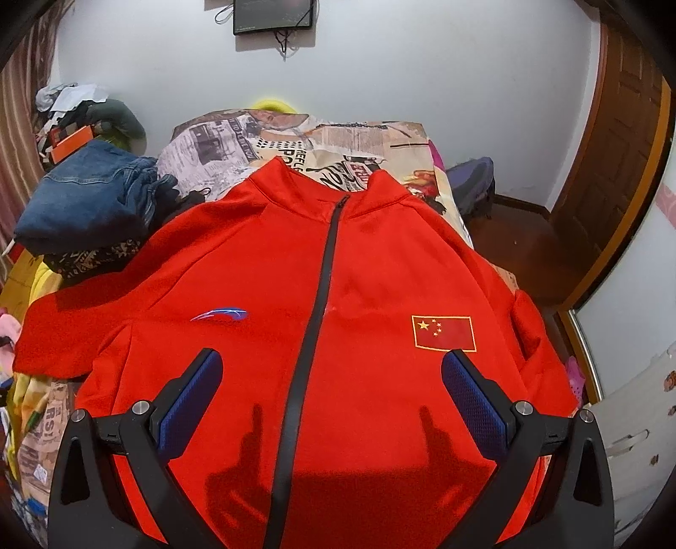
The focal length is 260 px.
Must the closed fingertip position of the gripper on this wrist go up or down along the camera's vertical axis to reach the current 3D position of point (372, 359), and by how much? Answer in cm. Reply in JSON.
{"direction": "down", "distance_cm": 2.1}

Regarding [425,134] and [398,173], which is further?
[425,134]

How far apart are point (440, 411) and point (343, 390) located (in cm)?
6.9

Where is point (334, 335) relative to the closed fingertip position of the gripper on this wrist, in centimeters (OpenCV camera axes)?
(0.3, 0.7, 7.0)

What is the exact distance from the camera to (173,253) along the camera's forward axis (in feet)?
0.984

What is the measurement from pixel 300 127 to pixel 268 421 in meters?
0.703

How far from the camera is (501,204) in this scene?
1554mm

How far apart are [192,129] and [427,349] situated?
0.705 metres

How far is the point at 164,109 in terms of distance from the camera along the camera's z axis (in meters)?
1.034

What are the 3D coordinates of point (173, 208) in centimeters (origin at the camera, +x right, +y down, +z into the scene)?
(-25.6, -11.7, 36.0)

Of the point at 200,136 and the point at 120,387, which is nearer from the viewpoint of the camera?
the point at 120,387

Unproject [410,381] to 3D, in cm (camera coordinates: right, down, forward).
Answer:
(5.6, 7.2, 16.7)

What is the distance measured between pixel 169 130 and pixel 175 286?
148.3 centimetres

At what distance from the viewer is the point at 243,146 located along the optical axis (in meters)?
0.552

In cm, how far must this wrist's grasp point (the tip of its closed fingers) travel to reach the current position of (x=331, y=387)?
4.6

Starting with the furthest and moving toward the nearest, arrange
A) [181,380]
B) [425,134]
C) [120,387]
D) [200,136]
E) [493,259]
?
[493,259] → [425,134] → [200,136] → [120,387] → [181,380]

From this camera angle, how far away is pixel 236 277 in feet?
0.856

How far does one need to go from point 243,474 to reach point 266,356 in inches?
3.67

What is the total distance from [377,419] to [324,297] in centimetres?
12.1

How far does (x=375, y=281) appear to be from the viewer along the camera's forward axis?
0.241 metres

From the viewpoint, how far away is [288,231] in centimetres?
29.2

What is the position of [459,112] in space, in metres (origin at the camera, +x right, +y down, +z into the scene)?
(0.730, -0.945, 1.116)

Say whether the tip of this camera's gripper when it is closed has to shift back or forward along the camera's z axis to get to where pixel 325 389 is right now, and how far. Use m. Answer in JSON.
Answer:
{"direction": "forward", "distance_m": 0.029}

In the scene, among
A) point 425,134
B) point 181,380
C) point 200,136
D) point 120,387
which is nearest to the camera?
point 181,380

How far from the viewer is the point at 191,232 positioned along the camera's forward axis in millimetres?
303

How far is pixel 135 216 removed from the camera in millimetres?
248

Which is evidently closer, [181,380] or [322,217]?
[181,380]
